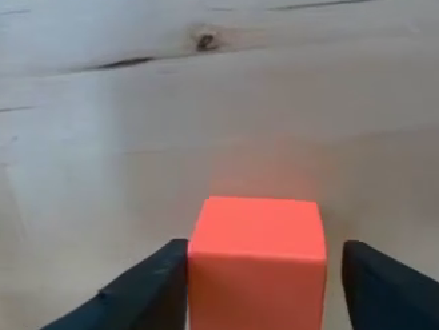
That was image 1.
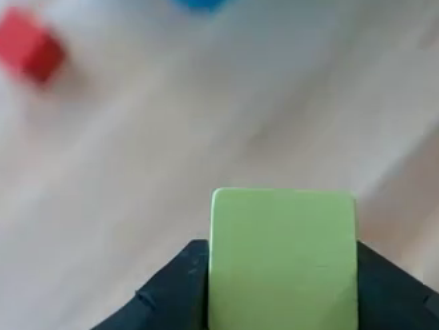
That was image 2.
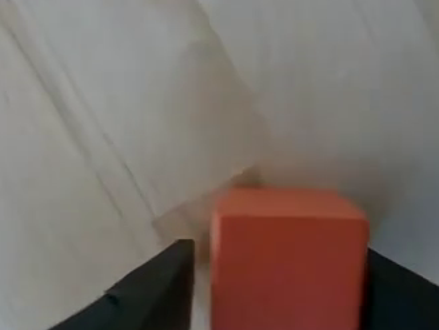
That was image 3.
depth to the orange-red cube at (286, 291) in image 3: 3.2 in.
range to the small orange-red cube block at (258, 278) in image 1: 3.6 in.
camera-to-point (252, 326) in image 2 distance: 3.3 in.
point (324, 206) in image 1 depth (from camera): 4.6 in.
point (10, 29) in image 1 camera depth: 4.5 in.
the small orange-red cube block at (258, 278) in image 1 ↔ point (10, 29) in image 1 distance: 3.5 in.
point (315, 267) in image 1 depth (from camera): 3.5 in.
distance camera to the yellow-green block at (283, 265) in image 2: 3.4 in.
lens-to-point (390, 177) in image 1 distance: 4.4 in.
